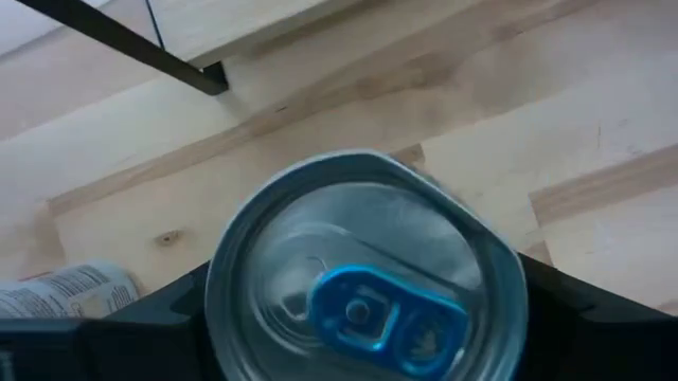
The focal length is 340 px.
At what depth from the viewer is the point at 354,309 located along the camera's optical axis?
0.06 metres

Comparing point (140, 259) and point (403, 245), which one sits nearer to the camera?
point (403, 245)

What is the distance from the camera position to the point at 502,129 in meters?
0.18

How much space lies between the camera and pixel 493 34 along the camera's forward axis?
0.584 ft

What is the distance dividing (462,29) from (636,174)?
0.12 m

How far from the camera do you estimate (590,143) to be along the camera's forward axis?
0.17 metres

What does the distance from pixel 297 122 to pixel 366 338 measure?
145mm

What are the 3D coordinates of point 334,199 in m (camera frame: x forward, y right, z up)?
(0.072, -0.001, -0.002)

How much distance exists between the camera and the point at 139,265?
0.664 feet

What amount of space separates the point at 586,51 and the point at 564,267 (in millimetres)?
112

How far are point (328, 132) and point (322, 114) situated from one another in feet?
0.04

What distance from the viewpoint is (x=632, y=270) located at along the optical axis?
0.568 feet

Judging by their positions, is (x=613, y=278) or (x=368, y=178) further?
(x=613, y=278)

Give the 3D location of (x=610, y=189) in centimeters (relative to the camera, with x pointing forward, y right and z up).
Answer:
(17.4, 14.0, -0.1)

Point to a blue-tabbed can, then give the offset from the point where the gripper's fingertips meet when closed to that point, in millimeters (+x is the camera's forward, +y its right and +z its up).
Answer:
(366, 291), offset (-46, -5, 0)

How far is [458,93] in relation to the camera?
0.18 metres

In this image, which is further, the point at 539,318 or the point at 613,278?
the point at 613,278

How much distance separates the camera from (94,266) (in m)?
0.19
